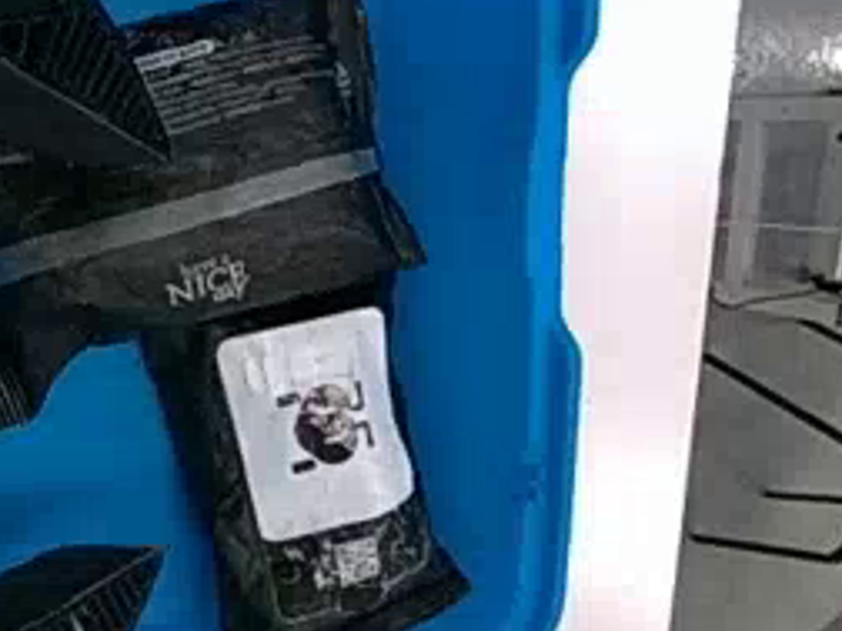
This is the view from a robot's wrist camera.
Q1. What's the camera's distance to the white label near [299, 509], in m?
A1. 0.224 metres, roughly.

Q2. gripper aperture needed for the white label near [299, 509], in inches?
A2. Maybe 2.0 inches.

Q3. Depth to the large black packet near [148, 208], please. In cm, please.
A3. It's 18.0 centimetres away.

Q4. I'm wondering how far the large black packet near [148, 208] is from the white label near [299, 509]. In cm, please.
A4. My estimate is 10.0 centimetres.

